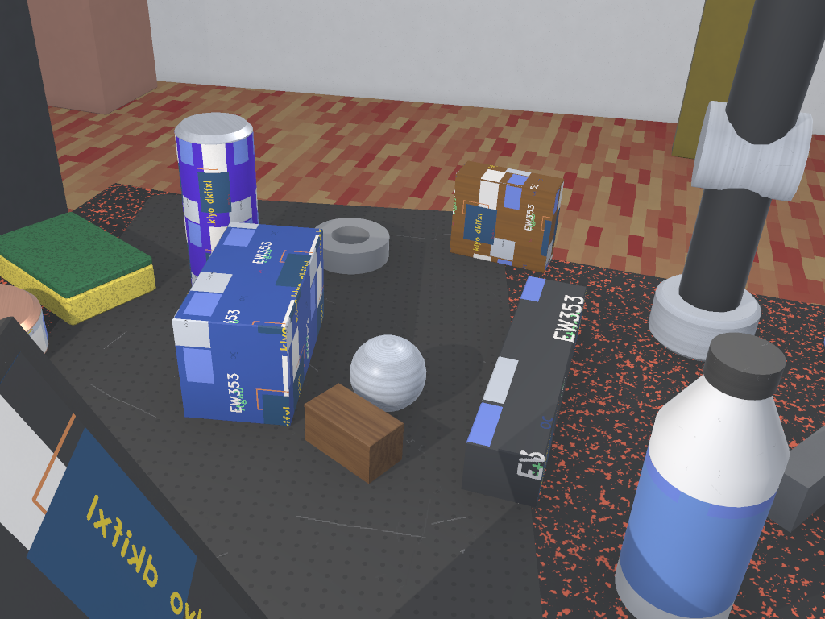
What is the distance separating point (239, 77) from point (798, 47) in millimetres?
3238

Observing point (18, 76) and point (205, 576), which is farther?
point (18, 76)

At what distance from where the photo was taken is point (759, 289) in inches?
88.20

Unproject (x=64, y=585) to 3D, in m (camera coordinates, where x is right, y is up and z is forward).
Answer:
(-0.098, -0.078, 0.234)

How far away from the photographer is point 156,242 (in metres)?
0.704

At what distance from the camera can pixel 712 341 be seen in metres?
0.348

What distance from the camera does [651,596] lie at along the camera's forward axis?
1.287 ft

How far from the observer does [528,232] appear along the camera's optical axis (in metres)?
0.675

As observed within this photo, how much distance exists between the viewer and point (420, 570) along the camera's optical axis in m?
0.424

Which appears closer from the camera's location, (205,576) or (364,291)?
(205,576)

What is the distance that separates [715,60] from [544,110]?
0.744m

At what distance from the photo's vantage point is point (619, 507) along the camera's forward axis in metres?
0.468

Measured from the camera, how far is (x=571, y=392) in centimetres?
55.5

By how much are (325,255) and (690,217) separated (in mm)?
2169

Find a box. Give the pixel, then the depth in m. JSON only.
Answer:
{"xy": [524, 394], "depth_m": 0.492}

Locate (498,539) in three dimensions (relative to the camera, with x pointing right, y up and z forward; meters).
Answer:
(0.046, -0.123, 0.443)

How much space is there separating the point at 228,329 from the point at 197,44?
3.222 m

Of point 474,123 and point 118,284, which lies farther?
point 474,123

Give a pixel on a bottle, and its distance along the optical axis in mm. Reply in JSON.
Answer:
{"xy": [706, 486], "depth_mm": 348}
